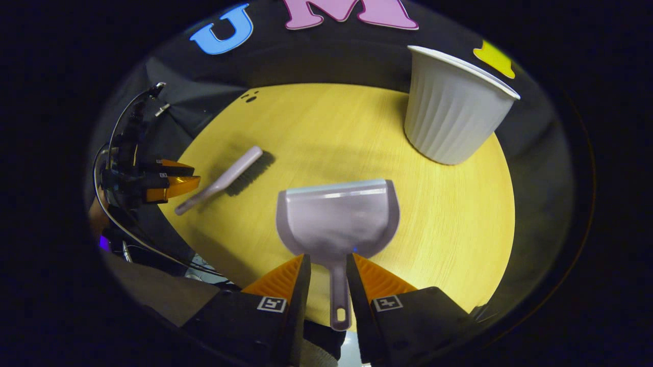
Of the pale-lilac plastic dustpan located at (337, 216) and the spot at pixel (196, 233), nearest the camera position is the pale-lilac plastic dustpan located at (337, 216).
The camera's distance to the spot at pixel (451, 265) comes out to 18.1 centimeters.
The vector from the spot at pixel (281, 299) to the pale-lilac plastic dustpan located at (337, 216) has a length of 17.4 centimeters.
